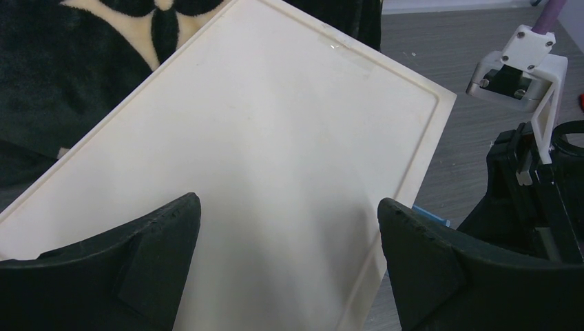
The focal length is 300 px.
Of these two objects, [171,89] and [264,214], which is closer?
[264,214]

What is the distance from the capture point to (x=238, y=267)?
0.475 feet

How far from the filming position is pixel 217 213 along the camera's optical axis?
0.507 feet

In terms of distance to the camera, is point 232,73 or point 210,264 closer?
point 210,264

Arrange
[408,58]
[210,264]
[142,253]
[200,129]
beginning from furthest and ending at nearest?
1. [408,58]
2. [200,129]
3. [210,264]
4. [142,253]

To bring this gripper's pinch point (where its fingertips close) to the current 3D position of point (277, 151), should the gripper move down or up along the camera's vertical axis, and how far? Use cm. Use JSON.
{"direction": "up", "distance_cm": 2.7}

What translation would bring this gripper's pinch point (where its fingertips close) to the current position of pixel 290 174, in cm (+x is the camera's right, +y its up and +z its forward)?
(0.1, 1.4, 1.9)

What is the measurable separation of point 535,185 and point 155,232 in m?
0.212

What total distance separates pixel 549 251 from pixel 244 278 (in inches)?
7.65

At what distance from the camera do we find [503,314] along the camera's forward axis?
0.062 m

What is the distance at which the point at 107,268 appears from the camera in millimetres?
74

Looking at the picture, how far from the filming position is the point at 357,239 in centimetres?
15.7

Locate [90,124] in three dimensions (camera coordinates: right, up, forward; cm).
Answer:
(-20.5, 4.4, 30.0)

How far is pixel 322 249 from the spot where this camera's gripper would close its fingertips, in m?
0.031

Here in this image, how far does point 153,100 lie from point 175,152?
0.121 feet

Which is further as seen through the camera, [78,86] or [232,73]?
[78,86]

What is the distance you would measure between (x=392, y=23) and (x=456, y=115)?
219mm

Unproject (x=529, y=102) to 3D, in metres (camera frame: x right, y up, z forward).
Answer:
(0.142, 0.039, 0.176)

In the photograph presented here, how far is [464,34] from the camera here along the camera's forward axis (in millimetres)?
592

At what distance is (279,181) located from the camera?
16.6 centimetres

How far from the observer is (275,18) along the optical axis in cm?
20.9

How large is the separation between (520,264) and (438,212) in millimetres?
402

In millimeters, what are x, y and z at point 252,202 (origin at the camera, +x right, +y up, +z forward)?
(-21, -19, 160)

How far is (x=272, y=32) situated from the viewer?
203 millimetres

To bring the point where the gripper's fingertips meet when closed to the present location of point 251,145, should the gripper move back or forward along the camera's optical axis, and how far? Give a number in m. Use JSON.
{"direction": "forward", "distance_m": 0.023}

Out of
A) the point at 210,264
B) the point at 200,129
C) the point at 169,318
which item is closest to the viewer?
the point at 169,318
